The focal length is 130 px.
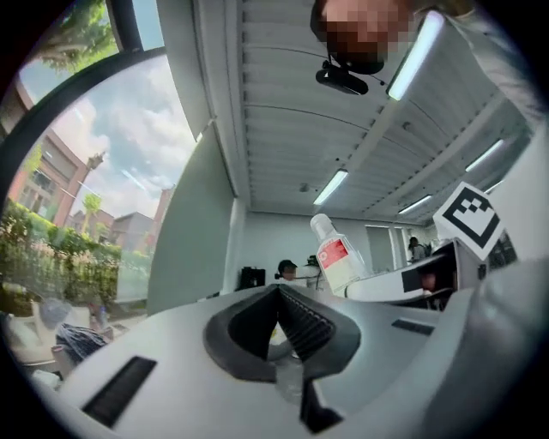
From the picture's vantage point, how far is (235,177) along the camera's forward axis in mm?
2222

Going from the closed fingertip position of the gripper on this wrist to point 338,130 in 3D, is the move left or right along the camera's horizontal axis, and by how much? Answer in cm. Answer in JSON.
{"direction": "right", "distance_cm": 93.0}

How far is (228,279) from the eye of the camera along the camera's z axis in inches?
85.51

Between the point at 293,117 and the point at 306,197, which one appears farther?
the point at 306,197

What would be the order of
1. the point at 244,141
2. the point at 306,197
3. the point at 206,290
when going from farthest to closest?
1. the point at 306,197
2. the point at 244,141
3. the point at 206,290

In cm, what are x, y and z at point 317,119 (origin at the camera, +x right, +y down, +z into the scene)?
(59.0, -138.9, 145.7)

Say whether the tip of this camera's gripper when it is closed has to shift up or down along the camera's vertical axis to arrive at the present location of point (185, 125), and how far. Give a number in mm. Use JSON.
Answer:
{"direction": "up", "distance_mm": 831}

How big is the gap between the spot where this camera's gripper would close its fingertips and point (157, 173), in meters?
0.993

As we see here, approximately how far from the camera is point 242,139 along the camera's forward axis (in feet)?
5.362

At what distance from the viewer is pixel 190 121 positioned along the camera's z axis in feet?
2.681

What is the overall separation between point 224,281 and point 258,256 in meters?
1.327

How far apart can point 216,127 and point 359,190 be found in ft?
10.933

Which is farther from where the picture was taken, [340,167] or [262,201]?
[262,201]

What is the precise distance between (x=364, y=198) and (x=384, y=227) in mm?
2362

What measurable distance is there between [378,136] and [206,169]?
2.336 m

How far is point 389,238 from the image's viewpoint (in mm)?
4127

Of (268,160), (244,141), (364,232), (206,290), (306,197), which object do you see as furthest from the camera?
(364,232)

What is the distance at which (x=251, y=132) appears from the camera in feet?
5.578

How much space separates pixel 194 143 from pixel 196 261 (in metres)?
1.168

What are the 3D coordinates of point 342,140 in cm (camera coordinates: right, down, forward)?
(106.7, -126.9, 170.1)

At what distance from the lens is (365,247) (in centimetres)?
385.0

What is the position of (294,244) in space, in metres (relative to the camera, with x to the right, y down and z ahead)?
(0.566, 0.686, 3.609)

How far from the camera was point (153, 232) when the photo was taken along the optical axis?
25.87 inches

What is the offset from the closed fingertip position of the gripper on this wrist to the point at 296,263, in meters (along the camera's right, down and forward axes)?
(0.584, 1.125, 3.302)

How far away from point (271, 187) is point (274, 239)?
1.461 meters

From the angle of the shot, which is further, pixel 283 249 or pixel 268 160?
pixel 283 249

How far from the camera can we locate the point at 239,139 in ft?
5.323
